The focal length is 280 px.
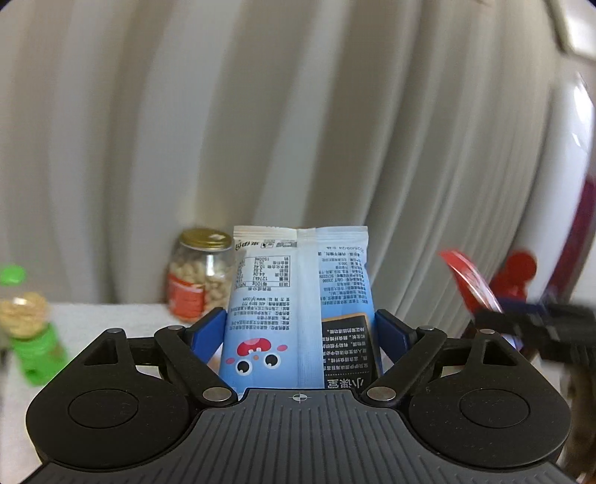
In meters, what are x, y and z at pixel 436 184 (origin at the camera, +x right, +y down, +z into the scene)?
(0.304, -0.143, 0.562)

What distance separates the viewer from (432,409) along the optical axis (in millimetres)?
51

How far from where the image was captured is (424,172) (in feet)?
1.798

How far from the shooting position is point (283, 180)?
47.9 cm

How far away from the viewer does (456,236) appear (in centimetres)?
70.4

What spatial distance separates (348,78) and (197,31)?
27.1 centimetres

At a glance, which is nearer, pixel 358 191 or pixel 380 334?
pixel 380 334

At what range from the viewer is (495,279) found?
118.1cm

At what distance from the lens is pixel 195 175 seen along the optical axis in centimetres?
41.6

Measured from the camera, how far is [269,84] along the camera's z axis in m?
0.384

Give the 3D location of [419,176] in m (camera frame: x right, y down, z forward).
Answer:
(0.256, -0.154, 0.551)

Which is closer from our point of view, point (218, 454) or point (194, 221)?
point (218, 454)

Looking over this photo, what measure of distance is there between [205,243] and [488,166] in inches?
31.15

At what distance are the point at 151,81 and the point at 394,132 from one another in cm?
42.0

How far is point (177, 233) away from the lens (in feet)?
1.432

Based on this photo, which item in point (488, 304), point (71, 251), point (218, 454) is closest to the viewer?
point (218, 454)

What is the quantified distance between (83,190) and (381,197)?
0.516 metres

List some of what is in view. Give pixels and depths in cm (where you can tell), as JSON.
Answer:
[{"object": "peanut jar", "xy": [197, 276], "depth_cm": 42.7}, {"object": "blue snack packet", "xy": [298, 302], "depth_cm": 12.6}, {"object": "white tablecloth", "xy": [111, 315], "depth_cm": 37.8}, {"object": "green candy dispenser", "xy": [33, 334]}]
